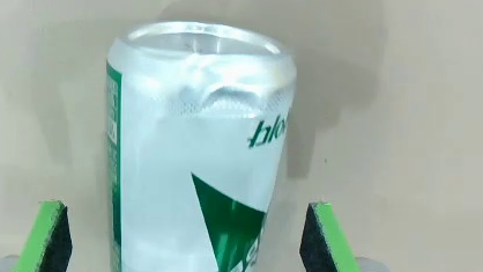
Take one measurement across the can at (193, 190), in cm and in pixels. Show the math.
Real span ≈ 4.6 cm
Endpoints: (110, 190), (272, 190)
Span in the image = 272 − 110 = 162 px
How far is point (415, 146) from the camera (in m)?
0.154
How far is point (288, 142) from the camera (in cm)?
15.5
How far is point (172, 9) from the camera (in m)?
0.135
